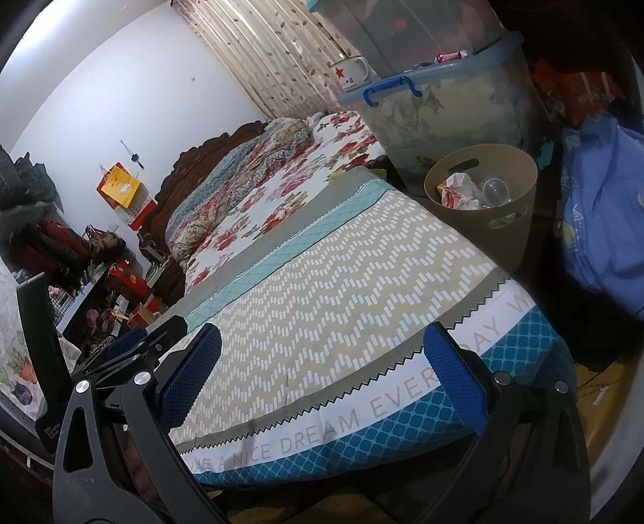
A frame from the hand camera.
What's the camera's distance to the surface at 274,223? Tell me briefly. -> Looking through the camera, the surface at 274,223 is about 34.3 in away.
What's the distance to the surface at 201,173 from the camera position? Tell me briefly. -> The camera is separated from the surface at 201,173 by 84.0 in.
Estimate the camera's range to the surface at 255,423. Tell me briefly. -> From the lens, the surface at 255,423 is about 9.8 in away.
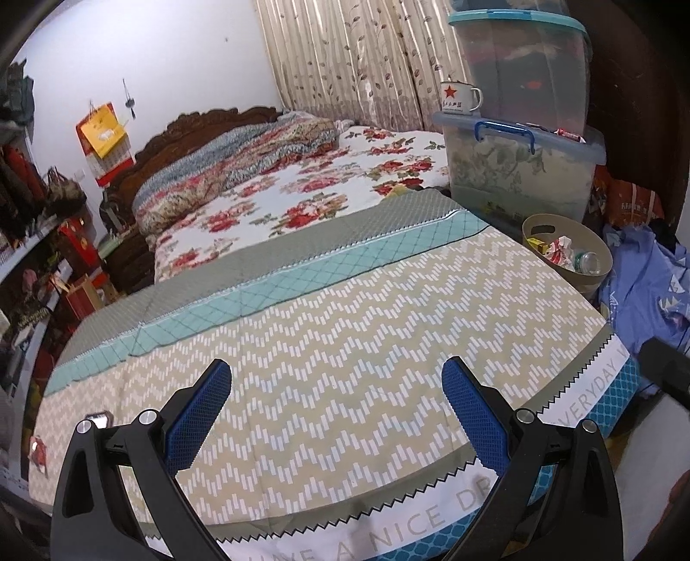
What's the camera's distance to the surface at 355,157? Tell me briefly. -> Looking through the camera, the surface at 355,157 is about 47.3 in away.
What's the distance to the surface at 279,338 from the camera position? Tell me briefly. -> The camera is separated from the surface at 279,338 by 12.9 in.
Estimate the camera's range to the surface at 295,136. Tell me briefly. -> From the lens, the surface at 295,136 is about 56.7 in away.
